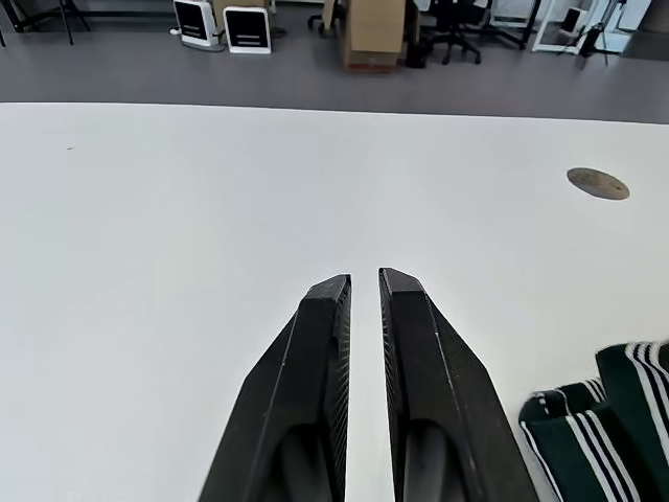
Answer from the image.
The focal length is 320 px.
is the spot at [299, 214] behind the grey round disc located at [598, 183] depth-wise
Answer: No.
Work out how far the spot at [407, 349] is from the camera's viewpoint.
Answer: ~6.3 centimeters.
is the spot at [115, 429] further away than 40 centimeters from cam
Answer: No.
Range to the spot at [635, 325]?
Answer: ~23.1 centimeters.
